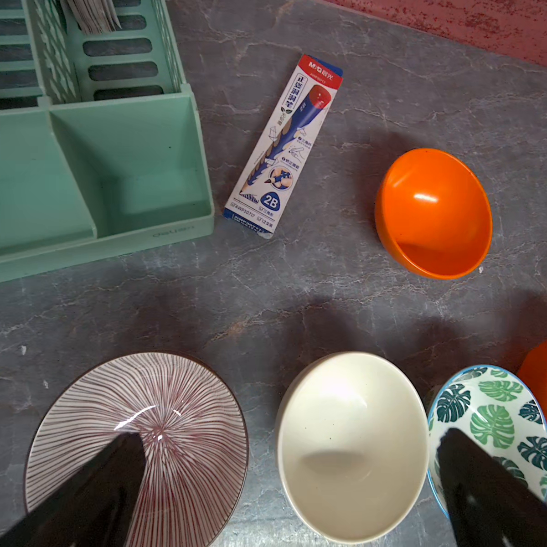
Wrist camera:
Check: the green organiser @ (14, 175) lies to the left of the end effector?
yes
How far in the gripper's pointing direction does the green organiser lie beyond the fingertips? Round it.
16 cm in the pointing direction.
